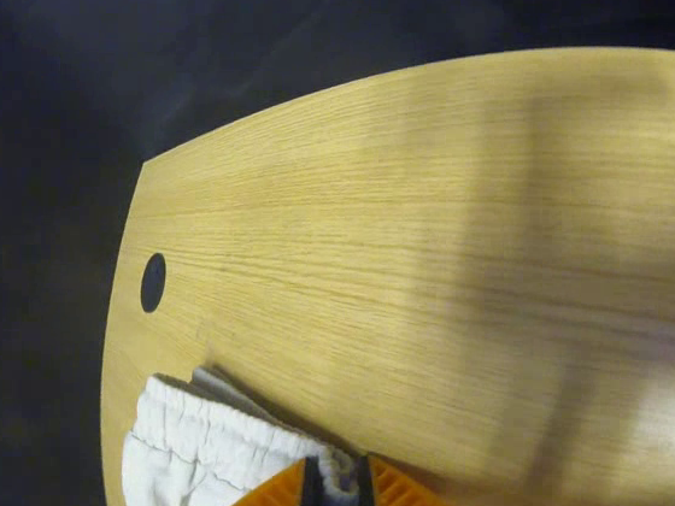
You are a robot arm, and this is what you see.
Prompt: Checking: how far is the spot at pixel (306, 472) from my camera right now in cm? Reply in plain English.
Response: The spot at pixel (306, 472) sits 11.1 cm from the camera.

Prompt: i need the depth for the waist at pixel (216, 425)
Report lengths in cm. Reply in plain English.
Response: In camera coordinates, the waist at pixel (216, 425) has a depth of 14.9 cm.

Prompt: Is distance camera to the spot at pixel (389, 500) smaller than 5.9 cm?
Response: nope

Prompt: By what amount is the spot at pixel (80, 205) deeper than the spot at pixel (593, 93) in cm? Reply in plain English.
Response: Taking the spot at pixel (593, 93) as the reference, the spot at pixel (80, 205) is farther away by 26.0 cm.

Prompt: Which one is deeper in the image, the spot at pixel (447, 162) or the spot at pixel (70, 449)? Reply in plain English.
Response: Between the spot at pixel (70, 449) and the spot at pixel (447, 162), the greater distance from the camera belongs to the spot at pixel (70, 449).

